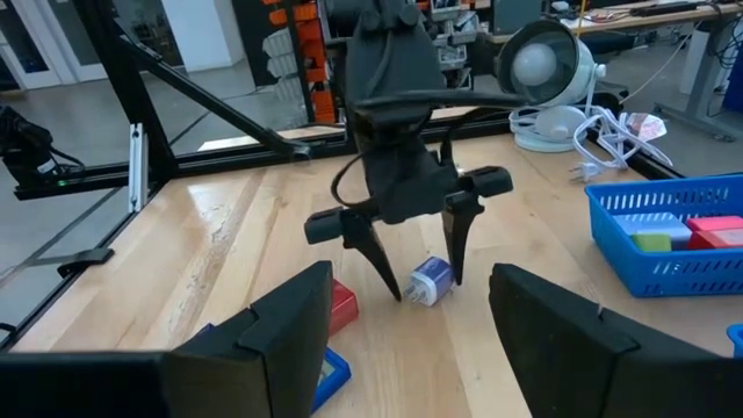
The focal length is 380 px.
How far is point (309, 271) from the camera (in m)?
0.097
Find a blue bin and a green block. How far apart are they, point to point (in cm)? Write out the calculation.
Blue bin: pixel (700, 272), depth ≈ 29.2 cm
Green block: pixel (654, 243), depth ≈ 31.3 cm
Gap across the image ≈ 2.9 cm
Depth gap = 31.3 − 29.2 = 2.1 cm
Total distance = √(gap across the image² + depth gap²) = √(2.9² + 2.1²) = 3.6 cm
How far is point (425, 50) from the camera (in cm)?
23.9
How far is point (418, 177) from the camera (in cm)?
26.7
